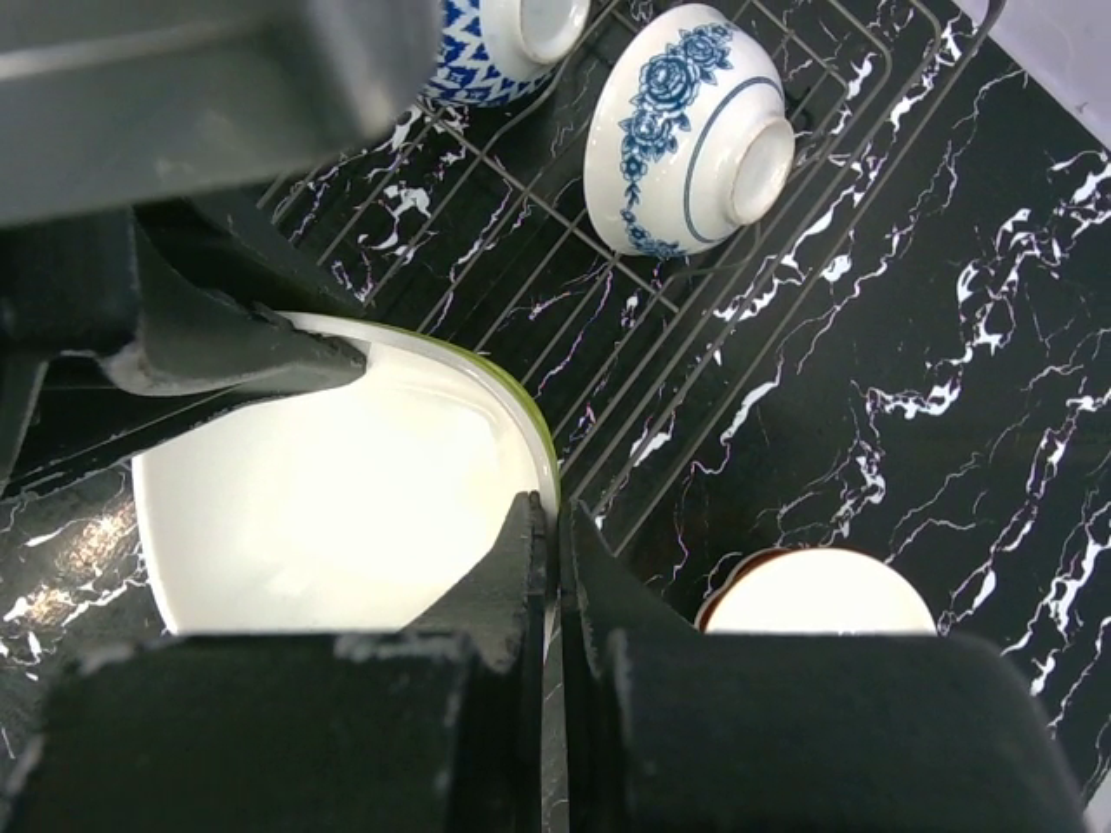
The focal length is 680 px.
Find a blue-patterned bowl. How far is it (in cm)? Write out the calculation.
Position in the image: (691, 137)
Edges: (585, 156), (783, 104)
Apparent span = sqrt((783 - 585)^2 + (156 - 104)^2) = 205 px
Real span ≈ 9.2 cm
Distance = focal length * real span / apparent span = 680 * 9.2 / 205 = 30.5 cm
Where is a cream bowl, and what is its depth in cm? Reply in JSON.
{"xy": [330, 511], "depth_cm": 17.6}
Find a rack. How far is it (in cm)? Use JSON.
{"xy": [453, 229], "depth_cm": 38.0}
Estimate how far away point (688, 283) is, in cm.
40.0
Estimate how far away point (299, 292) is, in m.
0.143
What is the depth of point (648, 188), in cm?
29.9
